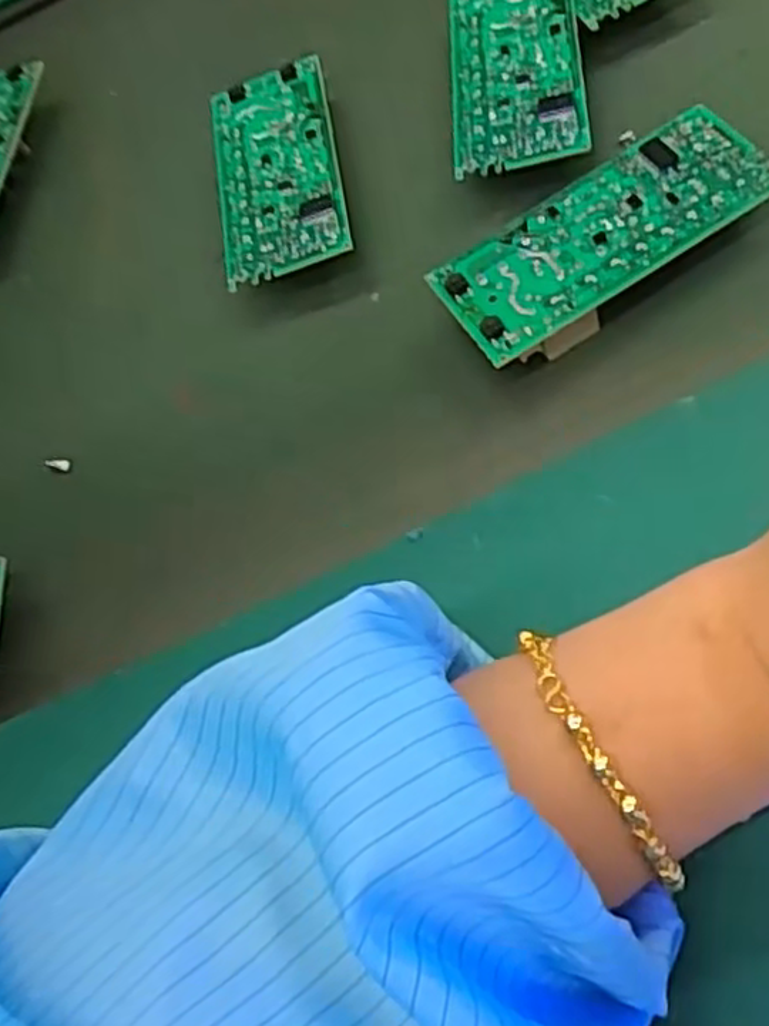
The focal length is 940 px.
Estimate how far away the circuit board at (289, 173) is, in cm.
36.5
